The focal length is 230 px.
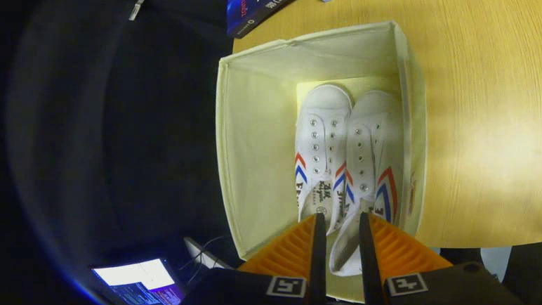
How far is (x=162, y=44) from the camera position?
28.64 inches

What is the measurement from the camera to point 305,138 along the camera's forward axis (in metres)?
0.329

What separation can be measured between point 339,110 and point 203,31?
0.821m

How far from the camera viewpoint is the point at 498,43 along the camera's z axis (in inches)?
5.90

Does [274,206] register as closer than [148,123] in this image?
Yes

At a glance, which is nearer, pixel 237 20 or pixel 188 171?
pixel 237 20

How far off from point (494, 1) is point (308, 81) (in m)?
0.329

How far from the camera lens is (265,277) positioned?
0.258ft

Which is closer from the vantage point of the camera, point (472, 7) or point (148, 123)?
point (472, 7)

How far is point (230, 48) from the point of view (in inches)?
35.90

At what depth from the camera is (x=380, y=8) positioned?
261 millimetres

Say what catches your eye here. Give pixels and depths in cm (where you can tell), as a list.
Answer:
- wooden table (518,111): 15.1 cm
- lit screen (136,283)
- open cream fabric storage box (252,146): 29.6 cm

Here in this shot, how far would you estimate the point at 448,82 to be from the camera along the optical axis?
216 millimetres

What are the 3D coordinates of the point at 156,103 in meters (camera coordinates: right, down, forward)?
(-0.439, -0.182, 0.765)

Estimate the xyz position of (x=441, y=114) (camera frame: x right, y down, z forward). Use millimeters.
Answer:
(216, -52, 232)

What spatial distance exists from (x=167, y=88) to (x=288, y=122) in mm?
646

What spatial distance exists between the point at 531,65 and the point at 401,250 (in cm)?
30.6

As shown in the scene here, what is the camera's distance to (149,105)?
0.749 metres
